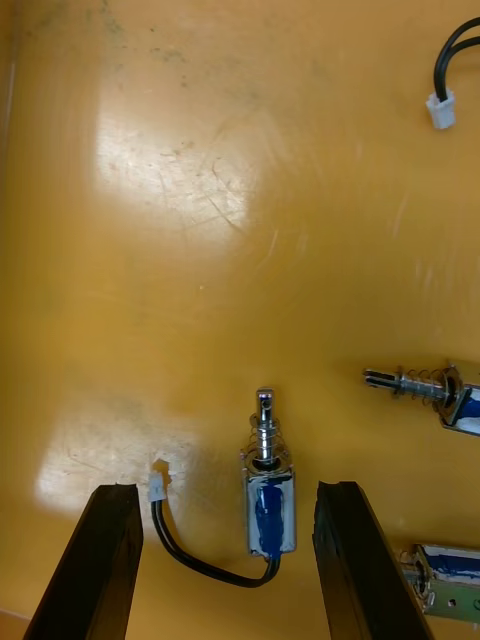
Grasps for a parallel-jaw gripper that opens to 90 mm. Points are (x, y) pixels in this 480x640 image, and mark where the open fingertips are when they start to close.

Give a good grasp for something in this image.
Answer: [[206, 486], [332, 504]]

